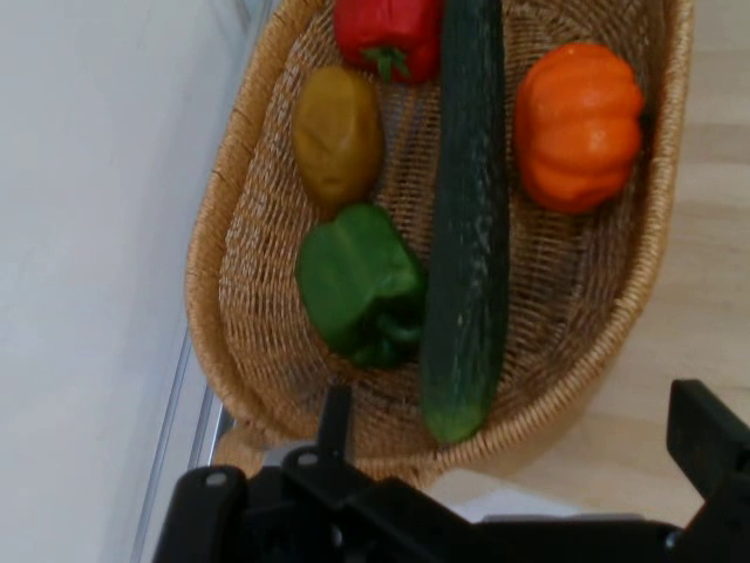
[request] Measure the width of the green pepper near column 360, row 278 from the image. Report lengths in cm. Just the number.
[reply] 6.5
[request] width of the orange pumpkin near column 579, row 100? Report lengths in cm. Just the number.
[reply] 6.1
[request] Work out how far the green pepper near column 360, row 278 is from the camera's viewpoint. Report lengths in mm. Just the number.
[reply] 365
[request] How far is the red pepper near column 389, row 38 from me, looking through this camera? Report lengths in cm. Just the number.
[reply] 42.8
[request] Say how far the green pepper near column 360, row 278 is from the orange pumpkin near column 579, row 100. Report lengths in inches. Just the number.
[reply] 5.4
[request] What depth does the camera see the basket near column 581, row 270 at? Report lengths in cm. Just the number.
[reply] 38.3
